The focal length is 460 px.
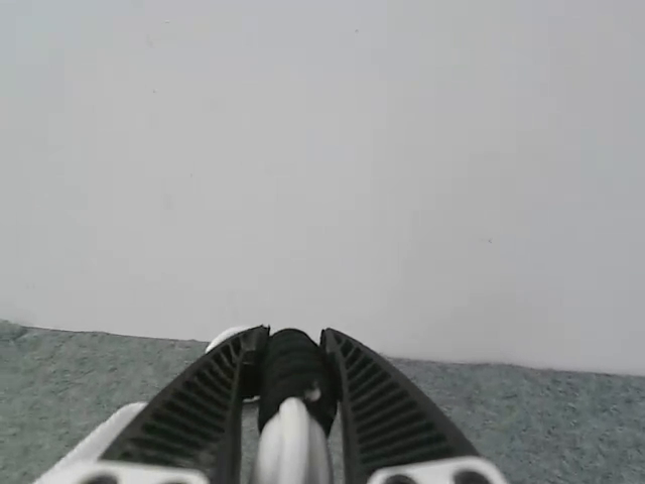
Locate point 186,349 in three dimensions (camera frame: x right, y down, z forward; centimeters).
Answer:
(-11.9, 10.1, 41.9)

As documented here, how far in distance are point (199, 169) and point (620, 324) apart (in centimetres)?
35.1

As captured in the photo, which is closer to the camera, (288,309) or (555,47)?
(555,47)

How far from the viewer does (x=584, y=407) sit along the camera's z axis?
33.2cm

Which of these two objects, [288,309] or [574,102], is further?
[288,309]

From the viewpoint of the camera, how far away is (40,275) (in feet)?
1.385

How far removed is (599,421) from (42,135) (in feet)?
1.499

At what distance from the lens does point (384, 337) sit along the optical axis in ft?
1.329

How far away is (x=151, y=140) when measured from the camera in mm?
338

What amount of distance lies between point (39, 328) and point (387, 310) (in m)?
0.349

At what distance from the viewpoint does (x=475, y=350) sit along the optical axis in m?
0.397

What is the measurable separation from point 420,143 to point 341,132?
55 millimetres

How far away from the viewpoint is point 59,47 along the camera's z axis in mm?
314

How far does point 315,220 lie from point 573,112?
0.612ft

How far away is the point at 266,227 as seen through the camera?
14.34 inches

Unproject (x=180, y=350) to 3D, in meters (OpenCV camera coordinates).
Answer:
(-0.124, 0.102, 0.419)

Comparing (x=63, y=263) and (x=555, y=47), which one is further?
(x=63, y=263)

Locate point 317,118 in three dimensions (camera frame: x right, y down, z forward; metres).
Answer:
(0.001, -0.082, 0.312)

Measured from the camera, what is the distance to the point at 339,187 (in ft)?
1.109

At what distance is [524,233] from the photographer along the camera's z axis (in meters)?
0.338

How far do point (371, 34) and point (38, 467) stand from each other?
1.238 ft
